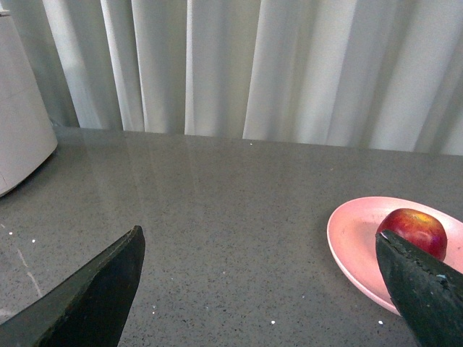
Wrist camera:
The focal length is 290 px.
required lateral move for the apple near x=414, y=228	right
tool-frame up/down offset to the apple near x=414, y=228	16.5 cm down
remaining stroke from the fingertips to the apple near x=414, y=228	20.1 cm
